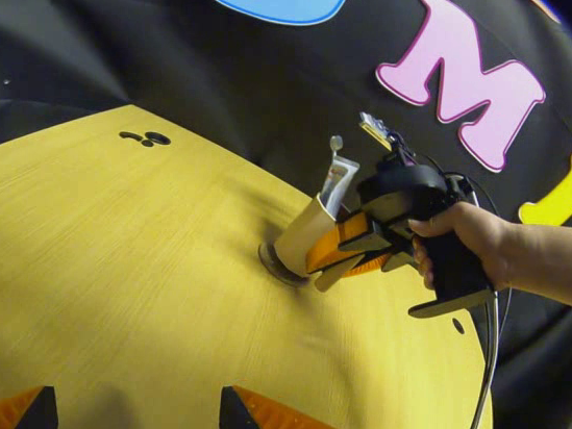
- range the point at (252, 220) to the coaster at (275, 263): 11.9 cm.
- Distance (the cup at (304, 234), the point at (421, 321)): 41.0 cm.
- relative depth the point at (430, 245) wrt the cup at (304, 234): -9.5 cm.
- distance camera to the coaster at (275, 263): 45.3 cm.
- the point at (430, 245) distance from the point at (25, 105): 80.1 cm.
